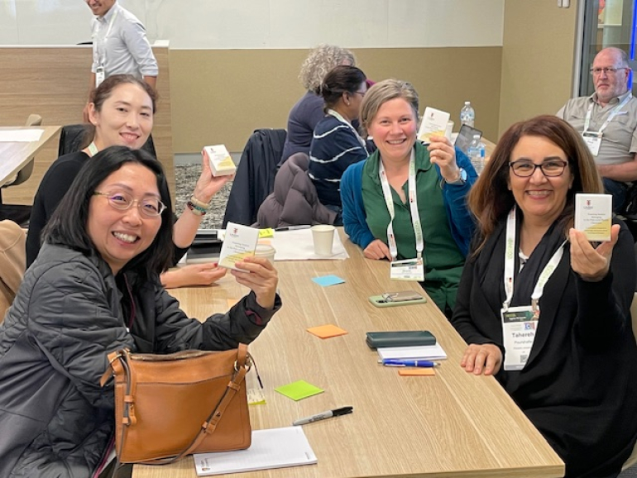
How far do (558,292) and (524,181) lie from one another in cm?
36

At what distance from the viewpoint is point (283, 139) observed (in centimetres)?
509

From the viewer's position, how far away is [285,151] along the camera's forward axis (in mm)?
4945

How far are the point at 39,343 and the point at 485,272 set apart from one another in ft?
4.50

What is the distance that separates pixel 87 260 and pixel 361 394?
74 cm

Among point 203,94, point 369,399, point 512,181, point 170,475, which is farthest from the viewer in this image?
point 203,94

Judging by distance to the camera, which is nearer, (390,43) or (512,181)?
(512,181)

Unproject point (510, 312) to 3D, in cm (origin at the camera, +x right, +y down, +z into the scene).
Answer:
(56, 21, 240)

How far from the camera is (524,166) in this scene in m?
2.48

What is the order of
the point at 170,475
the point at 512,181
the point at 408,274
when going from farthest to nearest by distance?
the point at 408,274 → the point at 512,181 → the point at 170,475

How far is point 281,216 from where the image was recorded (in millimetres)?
4148

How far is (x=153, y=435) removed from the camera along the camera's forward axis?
1.69 m

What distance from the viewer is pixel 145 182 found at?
2098mm

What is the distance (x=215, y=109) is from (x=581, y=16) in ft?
12.5

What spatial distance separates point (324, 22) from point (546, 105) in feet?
8.12

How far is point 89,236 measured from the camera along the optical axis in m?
2.02

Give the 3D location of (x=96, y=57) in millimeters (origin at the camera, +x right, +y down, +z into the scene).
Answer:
(-1783, -1458, 6609)

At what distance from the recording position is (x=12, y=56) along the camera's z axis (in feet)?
22.5

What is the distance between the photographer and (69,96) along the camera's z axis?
6984mm

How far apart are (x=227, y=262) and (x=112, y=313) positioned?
0.35 m

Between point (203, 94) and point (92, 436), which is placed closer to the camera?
point (92, 436)

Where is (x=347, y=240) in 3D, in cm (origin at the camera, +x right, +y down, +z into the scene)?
(12, 1, 348)

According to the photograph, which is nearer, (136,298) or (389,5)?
(136,298)
